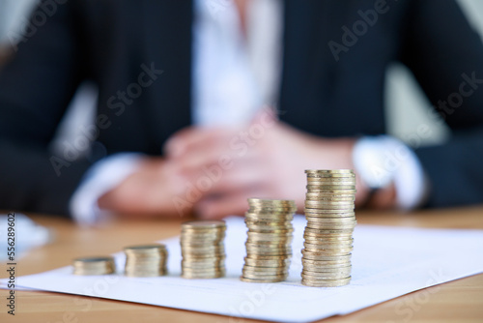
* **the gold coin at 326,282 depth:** 42.2 cm
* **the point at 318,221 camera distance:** 42.9 cm
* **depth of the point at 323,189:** 43.1 cm
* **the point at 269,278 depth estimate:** 43.7 cm
